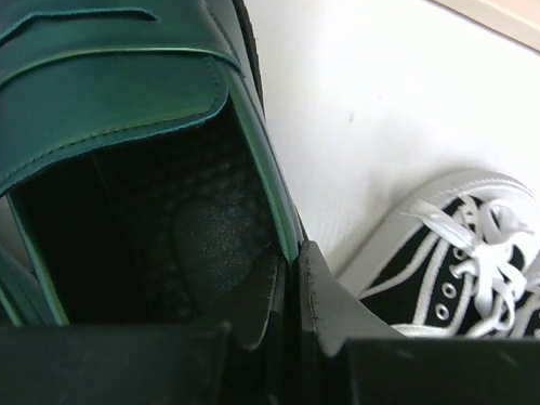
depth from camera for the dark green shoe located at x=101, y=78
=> 11.8 centimetres
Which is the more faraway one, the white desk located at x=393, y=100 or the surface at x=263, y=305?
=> the white desk located at x=393, y=100
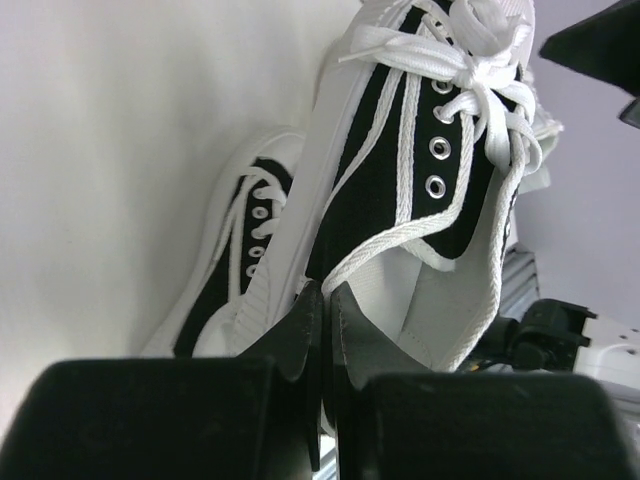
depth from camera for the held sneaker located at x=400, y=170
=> 13.9 centimetres
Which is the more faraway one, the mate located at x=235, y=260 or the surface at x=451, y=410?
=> the mate located at x=235, y=260
